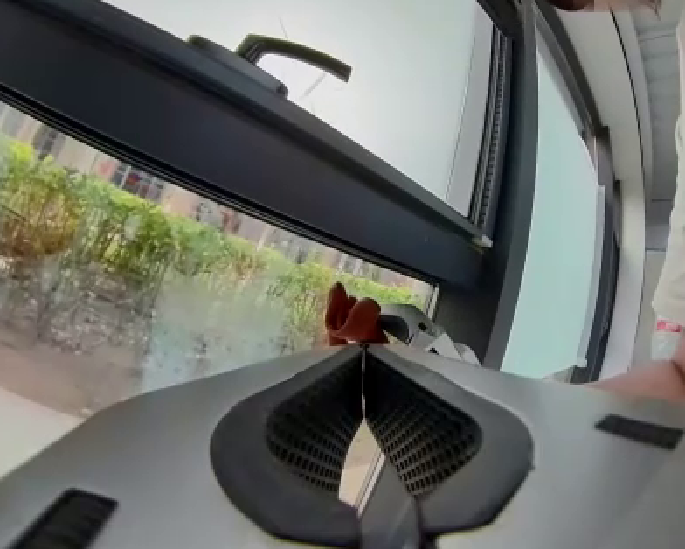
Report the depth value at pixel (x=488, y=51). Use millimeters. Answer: 387 mm
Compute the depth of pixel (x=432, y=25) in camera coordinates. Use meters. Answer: 0.346 m
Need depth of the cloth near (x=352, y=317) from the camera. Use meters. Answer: 0.318 m
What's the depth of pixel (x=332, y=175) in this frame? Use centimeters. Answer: 24.6 cm
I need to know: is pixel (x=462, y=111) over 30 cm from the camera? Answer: yes
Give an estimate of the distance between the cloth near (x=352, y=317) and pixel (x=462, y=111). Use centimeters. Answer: 43.2 cm
